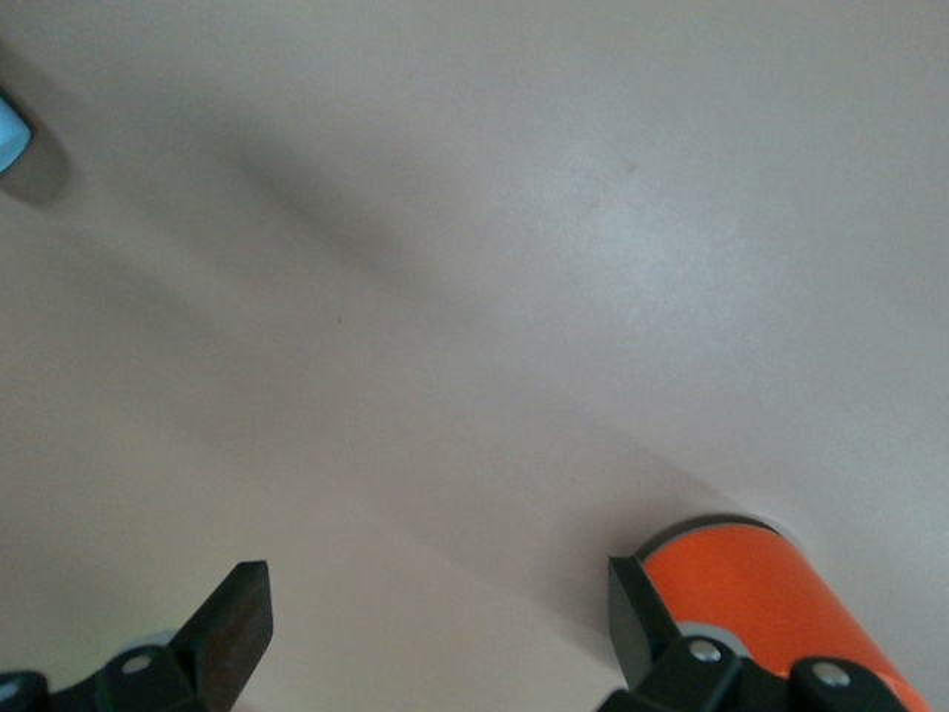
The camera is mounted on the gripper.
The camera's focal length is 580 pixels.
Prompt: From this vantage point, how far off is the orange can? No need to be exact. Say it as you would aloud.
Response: Seventeen inches

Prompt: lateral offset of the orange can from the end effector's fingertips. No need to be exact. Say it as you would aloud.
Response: Right eight inches

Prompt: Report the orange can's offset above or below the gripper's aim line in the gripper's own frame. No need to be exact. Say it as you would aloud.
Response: Down six inches

